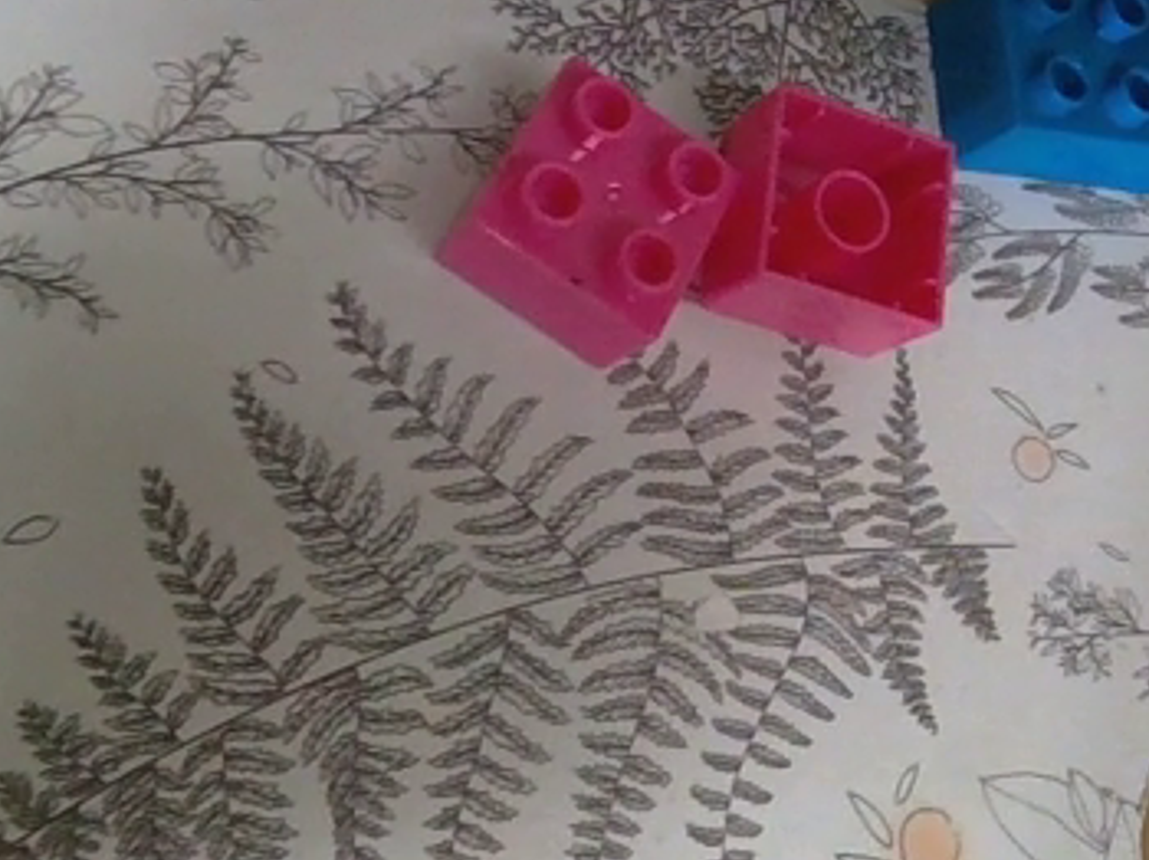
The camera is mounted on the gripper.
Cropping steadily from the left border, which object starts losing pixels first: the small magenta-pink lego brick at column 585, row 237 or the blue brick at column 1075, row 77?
the small magenta-pink lego brick
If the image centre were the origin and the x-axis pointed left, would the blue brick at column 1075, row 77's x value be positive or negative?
negative
